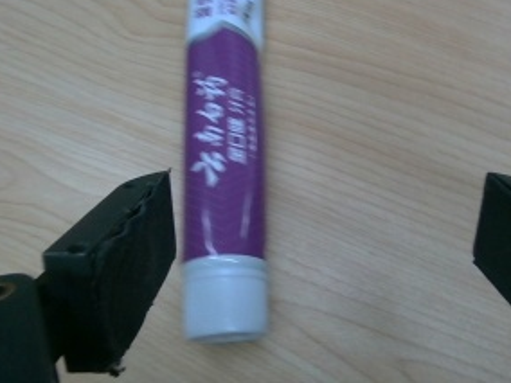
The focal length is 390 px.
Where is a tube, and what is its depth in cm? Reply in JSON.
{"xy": [227, 148], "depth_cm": 14.8}
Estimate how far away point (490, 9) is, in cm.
21.8
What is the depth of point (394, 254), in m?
0.15
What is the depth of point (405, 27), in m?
0.21
